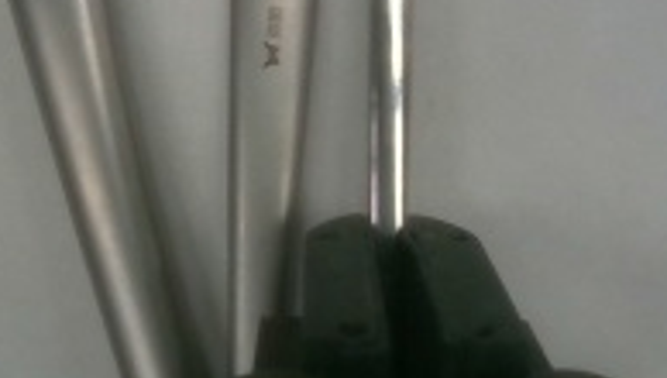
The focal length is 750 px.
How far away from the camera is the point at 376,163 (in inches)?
4.39

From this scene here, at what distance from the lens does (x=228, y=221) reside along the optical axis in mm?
113

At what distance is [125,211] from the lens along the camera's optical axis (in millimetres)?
109

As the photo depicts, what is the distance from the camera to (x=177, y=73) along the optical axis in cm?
11.2

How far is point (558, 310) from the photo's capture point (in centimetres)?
11.4

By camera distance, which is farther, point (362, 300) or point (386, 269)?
point (386, 269)

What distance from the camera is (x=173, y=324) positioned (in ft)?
0.361

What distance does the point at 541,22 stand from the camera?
0.364 feet

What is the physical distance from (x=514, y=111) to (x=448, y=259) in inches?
1.52

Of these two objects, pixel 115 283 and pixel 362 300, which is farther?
pixel 115 283

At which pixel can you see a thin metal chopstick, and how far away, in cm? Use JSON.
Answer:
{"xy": [383, 18], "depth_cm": 11.0}

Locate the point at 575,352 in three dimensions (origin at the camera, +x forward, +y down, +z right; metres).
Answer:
(0.115, 0.025, 0.037)

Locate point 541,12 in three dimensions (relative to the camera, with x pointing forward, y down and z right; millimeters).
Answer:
(111, -26, 30)

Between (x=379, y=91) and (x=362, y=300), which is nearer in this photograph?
(x=362, y=300)

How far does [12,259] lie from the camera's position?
11.4 centimetres

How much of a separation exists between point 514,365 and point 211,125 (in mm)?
63

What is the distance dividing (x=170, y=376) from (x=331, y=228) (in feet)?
0.124

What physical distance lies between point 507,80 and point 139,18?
5.5 cm
